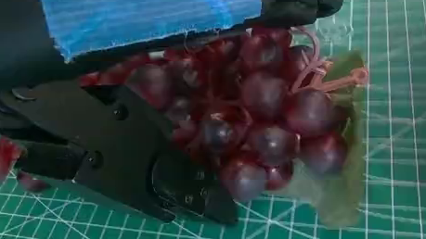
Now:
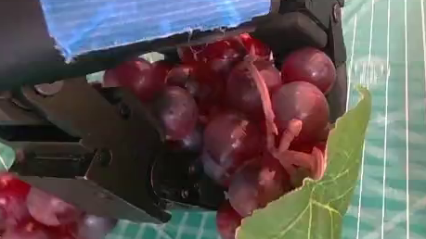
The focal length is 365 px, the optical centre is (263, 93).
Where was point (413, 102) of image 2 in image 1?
[374, 56]
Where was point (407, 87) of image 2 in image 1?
[369, 43]
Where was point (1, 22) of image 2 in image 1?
on the gripper
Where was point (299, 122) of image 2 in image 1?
moved
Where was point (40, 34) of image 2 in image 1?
on the gripper
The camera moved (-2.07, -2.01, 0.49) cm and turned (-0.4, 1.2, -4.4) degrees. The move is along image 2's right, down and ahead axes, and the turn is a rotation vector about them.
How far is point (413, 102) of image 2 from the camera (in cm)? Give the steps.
Same point in image 1: (374, 56)
Lens distortion: small
Without the rotation = (374, 56) rotated by (0.4, -1.2, 4.4) degrees = (368, 62)
Shift in x = 368 - 413 = -45 px
Pixels from centre = 368 - 263 = 105 px
Depth = (focal length * move right - pixels from centre * move ahead) / shift = (365 * (-2.07) - 105 * 0.49) / (-45) = (-755.55 - 51.45) / (-45) = -807 / (-45) = 17.9 cm
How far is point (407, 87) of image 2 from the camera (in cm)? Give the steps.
Same point in image 1: (369, 43)
Lens distortion: small
Without the rotation = (369, 43) rotated by (0.4, -1.2, 4.4) degrees = (364, 49)
Shift in x = 364 - 407 = -43 px
Pixels from centre = 364 - 263 = 101 px
Depth = (focal length * move right - pixels from centre * move ahead) / shift = (365 * (-2.07) - 101 * 0.49) / (-43) = (-755.55 - 49.49) / (-43) = -805.04 / (-43) = 18.7 cm
